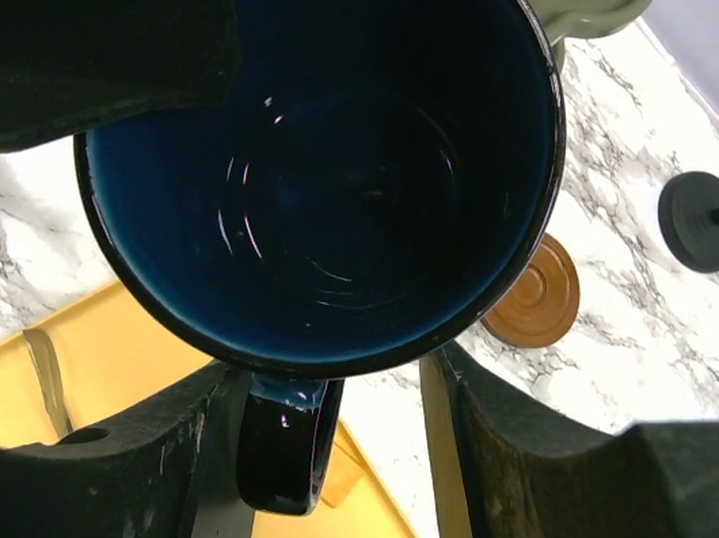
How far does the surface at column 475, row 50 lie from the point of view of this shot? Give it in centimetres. 11 cm
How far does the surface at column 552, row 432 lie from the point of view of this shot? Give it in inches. 3 in
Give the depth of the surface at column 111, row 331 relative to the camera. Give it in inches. 15 in
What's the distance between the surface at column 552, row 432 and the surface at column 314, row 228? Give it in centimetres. 10 cm
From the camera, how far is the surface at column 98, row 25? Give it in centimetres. 8 cm
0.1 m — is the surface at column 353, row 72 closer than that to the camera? no
